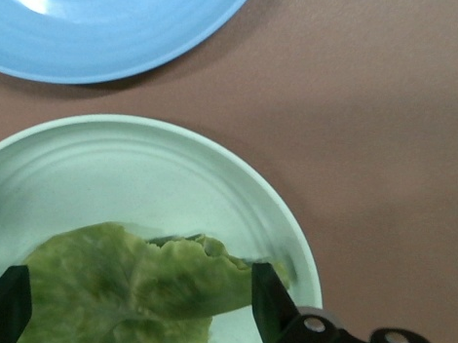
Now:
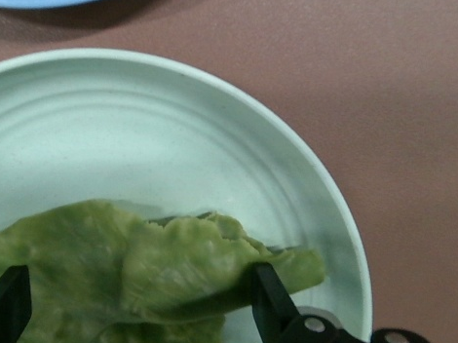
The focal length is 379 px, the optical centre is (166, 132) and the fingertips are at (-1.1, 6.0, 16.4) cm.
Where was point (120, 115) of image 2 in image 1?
[132, 158]
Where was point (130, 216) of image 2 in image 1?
[135, 238]
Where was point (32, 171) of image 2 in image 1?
[63, 198]
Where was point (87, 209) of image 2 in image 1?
[104, 229]
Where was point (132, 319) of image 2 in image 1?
[138, 317]
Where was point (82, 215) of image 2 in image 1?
[101, 235]
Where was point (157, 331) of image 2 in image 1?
[158, 327]
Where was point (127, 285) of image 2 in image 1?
[134, 291]
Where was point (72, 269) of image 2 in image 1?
[92, 276]
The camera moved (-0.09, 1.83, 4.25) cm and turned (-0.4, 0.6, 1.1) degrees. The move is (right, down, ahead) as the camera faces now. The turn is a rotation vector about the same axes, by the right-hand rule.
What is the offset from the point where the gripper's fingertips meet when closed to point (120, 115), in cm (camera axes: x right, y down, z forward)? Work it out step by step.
Same point in image 1: (132, 158)
Lens distortion: small
Without the rotation = (132, 158) rotated by (0.4, -0.6, -1.1) degrees = (128, 156)
Parallax in y = 156 - 115 = 41 px
Pixels from centre = 156 - 132 = 24 px
Depth = (focal length × move down - pixels from centre × move ahead) / parallax = (379 × 1.83 - 24 × 4.25) / 41 = (693.57 - 102) / 41 = 591.57 / 41 = 14.4 cm
Right of the camera = (x - centre x) × depth / focal length = (120 - 166) × 14.4 / 379 = -1.7 cm
Down from the camera = (y - centre y) × depth / focal length = (115 - 132) × 14.4 / 379 = -0.6 cm
Offset = (right, down, depth) - fingertips = (-1.7, -0.6, 14.4) - (-1.1, 6.0, 16.4) = (-0.6, -6.6, -2.0) cm
Between the fingers? no
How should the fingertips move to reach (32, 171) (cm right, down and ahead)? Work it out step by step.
Same point in image 1: (63, 198)
Lens distortion: small
Without the rotation = (63, 198) rotated by (0.4, -0.6, -1.1) degrees = (60, 197)
Parallax in x = 60 - 32 = 28 px
Pixels from centre = 60 - 166 = -106 px
Depth = (focal length × move right - pixels from centre × move ahead) / parallax = (379 × (-0.09) - (-106) × 4.25) / 28 = (-34.11 - (-450.5)) / 28 = 416.39 / 28 = 14.9 cm
Right of the camera = (x - centre x) × depth / focal length = (32 - 166) × 14.9 / 379 = -5.3 cm
Down from the camera = (y - centre y) × depth / focal length = (171 - 132) × 14.9 / 379 = 1.5 cm
Offset = (right, down, depth) - fingertips = (-5.3, 1.5, 14.9) - (-1.1, 6.0, 16.4) = (-4.2, -4.5, -1.5) cm
Between the fingers? no
